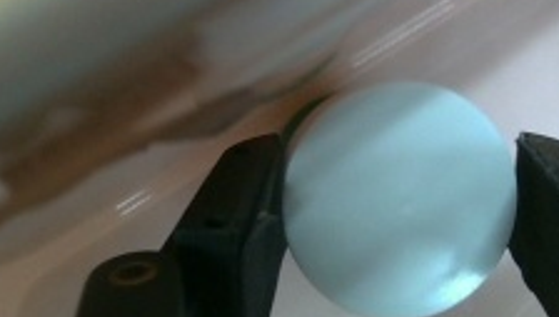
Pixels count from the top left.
Prompt: Give the depth of pixel (305, 31) relative to the camera.
Response: approx. 13.5 cm

Prompt: Which is farther out, pixel (500, 313) or pixel (363, 303)?
Response: pixel (500, 313)

Prompt: What distance separates pixel (305, 31) from the pale ball at (398, 203)?
Response: approx. 6.7 cm

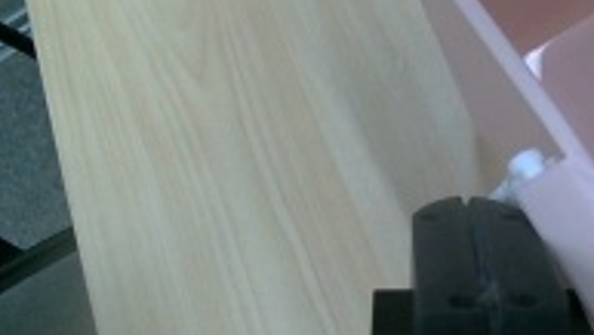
Prompt: Give the depth of the white latch at (558, 207) relative to the camera.
Response: approx. 7.6 cm

Prompt: Which is farther out, pixel (512, 256) or pixel (395, 265)?
Response: pixel (395, 265)

Prompt: What distance separates pixel (232, 327) from the white latch at (558, 207)?
Response: approx. 18.1 cm

